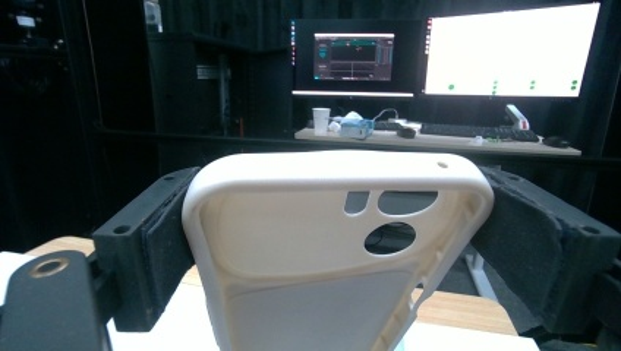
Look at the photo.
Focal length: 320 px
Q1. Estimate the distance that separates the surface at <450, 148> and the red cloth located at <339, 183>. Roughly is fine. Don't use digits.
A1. Not in view

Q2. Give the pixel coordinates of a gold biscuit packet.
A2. Not visible

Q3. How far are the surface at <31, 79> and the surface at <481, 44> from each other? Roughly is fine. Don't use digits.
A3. One hundred eighty-one centimetres

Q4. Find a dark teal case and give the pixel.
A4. Dark teal case not found

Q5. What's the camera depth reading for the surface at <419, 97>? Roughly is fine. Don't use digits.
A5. One hundred fifty-four centimetres

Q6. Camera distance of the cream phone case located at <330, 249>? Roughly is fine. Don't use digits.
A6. Nine centimetres

